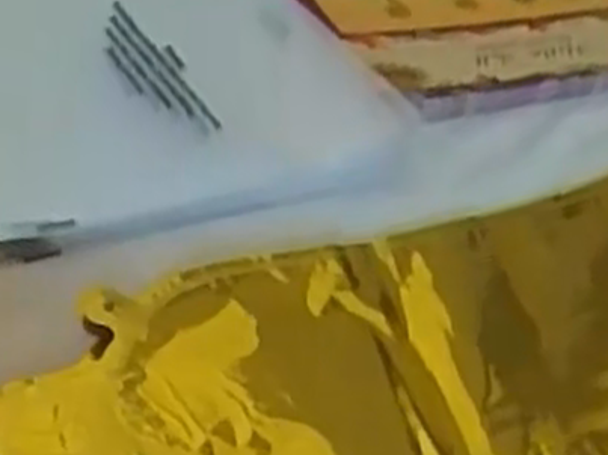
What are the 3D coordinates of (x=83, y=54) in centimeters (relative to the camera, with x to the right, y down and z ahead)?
(-10.7, -8.4, 57.6)

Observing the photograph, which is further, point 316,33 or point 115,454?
point 316,33

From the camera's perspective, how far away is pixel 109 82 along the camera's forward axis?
0.527 m

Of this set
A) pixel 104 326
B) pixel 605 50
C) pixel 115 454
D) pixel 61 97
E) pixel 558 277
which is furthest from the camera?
pixel 605 50

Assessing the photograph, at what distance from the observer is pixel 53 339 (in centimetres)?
41.6

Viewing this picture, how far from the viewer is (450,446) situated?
0.422 meters

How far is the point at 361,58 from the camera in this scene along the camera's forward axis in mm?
564

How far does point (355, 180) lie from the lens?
1.595 feet

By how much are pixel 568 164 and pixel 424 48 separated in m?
0.086

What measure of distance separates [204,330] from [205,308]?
0.015 metres

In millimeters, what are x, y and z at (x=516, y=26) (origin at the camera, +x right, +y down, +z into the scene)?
(106, -101, 611)

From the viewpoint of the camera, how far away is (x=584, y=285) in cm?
47.6

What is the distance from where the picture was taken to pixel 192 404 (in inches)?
14.82

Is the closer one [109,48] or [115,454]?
[115,454]

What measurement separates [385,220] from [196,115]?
3.70 inches

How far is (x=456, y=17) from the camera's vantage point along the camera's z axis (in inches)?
24.34

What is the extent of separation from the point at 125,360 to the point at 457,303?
136 mm

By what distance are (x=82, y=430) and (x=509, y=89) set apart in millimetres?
293

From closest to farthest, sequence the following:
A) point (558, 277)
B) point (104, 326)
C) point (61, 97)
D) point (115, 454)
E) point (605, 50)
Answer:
1. point (115, 454)
2. point (104, 326)
3. point (558, 277)
4. point (61, 97)
5. point (605, 50)

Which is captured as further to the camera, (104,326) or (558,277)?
(558,277)

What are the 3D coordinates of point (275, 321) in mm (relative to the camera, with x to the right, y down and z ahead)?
(-10, 34, 432)

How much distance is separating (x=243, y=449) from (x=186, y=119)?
183 mm

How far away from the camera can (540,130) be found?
22.47 inches
